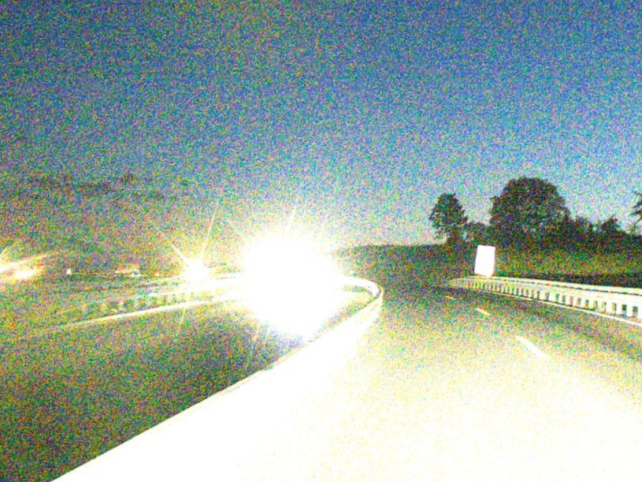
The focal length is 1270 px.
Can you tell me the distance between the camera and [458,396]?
48.6 feet

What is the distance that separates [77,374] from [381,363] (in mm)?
4561

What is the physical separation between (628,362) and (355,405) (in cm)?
791

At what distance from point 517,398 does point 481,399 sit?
43 centimetres

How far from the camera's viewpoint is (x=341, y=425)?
12.2m

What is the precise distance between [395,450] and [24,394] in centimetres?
604

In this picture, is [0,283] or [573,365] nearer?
[573,365]

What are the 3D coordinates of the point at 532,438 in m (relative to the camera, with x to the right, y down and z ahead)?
(1.87, 1.67, 11.17)

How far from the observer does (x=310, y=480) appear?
360 inches

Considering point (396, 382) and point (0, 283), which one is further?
point (0, 283)

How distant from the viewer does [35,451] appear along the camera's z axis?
10.7m

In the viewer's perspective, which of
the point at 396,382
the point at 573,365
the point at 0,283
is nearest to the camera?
the point at 396,382

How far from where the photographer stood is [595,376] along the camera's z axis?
17.7m

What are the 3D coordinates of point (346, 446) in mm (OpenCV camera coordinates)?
(212, 1638, 10750)

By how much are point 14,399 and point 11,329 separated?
1239 cm

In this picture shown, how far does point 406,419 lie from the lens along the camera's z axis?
1256cm

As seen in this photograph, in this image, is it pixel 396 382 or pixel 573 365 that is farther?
pixel 573 365

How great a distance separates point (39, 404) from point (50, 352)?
843cm

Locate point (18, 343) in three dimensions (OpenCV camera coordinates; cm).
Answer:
(-561, 184, 2492)

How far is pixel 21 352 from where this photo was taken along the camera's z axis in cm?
2259

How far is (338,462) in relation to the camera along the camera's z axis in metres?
9.93

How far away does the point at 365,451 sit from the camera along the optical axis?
10.5 meters

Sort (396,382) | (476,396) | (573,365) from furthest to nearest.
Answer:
(573,365), (396,382), (476,396)
